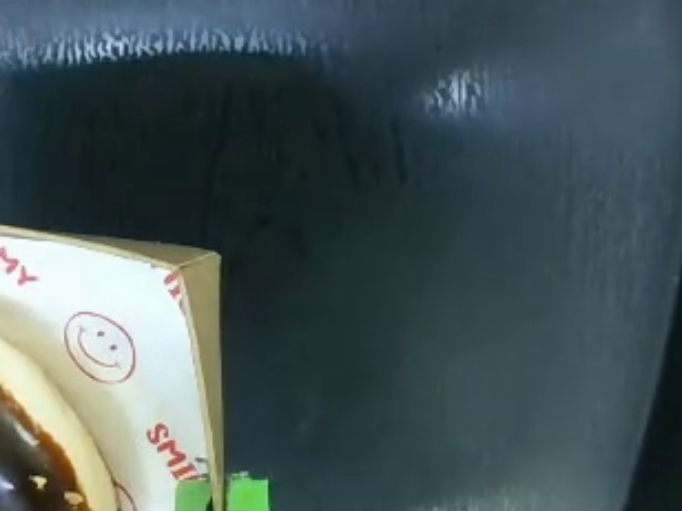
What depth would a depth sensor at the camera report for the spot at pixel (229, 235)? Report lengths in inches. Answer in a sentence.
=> In camera coordinates, the spot at pixel (229, 235) has a depth of 10.3 inches.
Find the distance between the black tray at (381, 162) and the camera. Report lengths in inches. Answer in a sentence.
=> The depth at the black tray at (381, 162) is 9.9 inches.
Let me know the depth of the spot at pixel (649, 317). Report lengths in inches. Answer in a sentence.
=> In camera coordinates, the spot at pixel (649, 317) has a depth of 10.7 inches.
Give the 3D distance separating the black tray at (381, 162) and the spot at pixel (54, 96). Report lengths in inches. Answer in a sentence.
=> In the real scene, the black tray at (381, 162) and the spot at pixel (54, 96) are separated by 4.2 inches, point to point.
